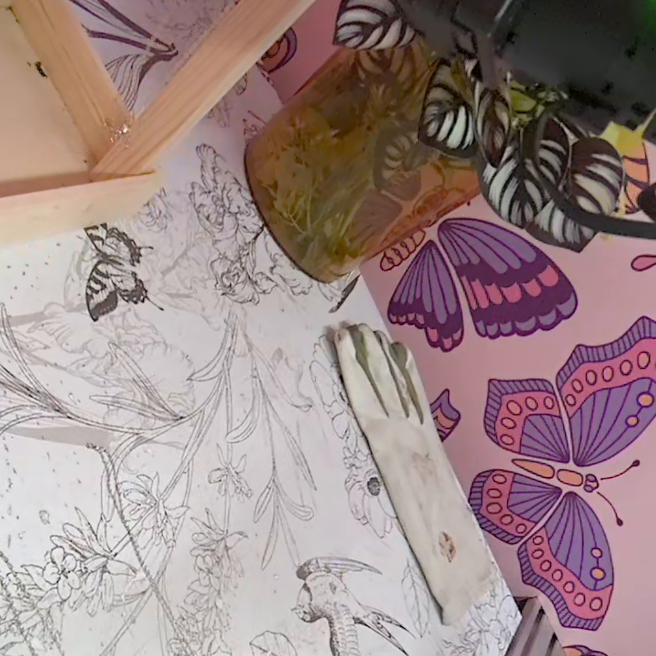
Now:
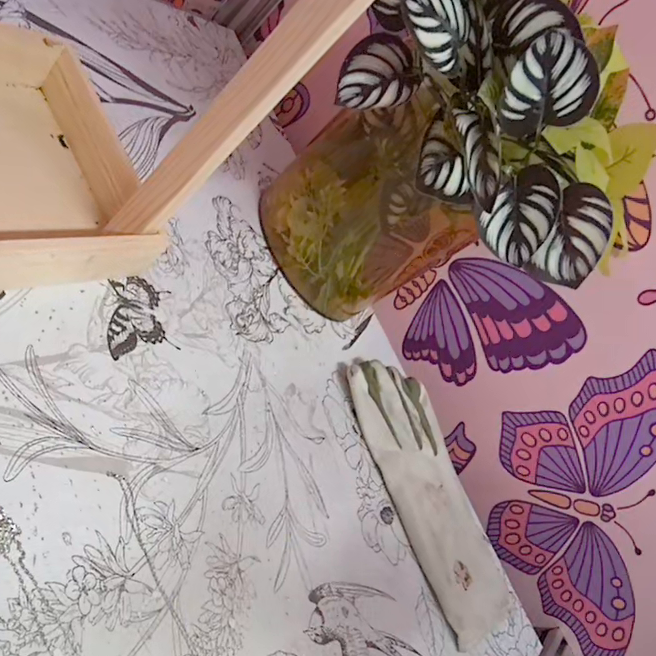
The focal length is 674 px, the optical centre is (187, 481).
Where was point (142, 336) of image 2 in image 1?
[123, 295]
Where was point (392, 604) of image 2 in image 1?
[379, 578]
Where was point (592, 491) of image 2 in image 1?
[576, 461]
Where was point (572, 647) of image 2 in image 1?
[549, 616]
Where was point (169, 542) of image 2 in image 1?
[153, 519]
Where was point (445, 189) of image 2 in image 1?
[448, 141]
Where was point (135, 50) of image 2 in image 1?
out of view
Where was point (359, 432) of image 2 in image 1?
[346, 399]
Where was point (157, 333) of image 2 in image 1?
[139, 292]
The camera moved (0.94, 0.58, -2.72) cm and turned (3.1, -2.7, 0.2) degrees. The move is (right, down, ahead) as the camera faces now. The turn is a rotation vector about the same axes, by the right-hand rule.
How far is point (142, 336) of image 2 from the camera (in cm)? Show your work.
Same point in image 1: (123, 295)
Lens distortion: small, but non-square pixels can throw off triangulation
Depth by eye ≈ 45.7 cm
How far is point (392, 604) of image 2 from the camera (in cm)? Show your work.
Same point in image 1: (379, 578)
Lens distortion: small, but non-square pixels can throw off triangulation
Depth by eye ≈ 53.7 cm
